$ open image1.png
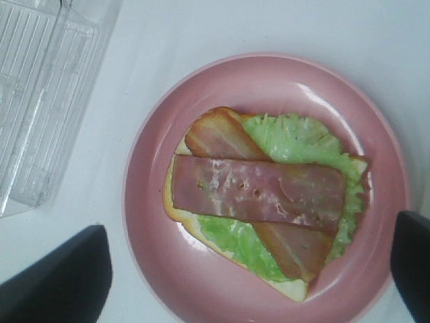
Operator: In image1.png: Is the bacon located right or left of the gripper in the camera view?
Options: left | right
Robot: right
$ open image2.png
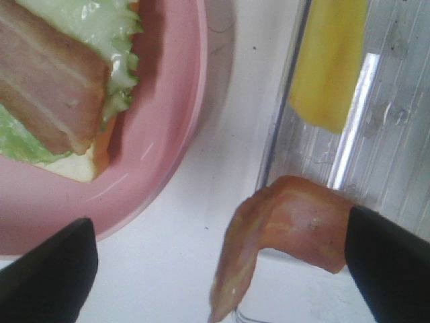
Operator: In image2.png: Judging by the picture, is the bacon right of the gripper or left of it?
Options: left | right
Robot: left
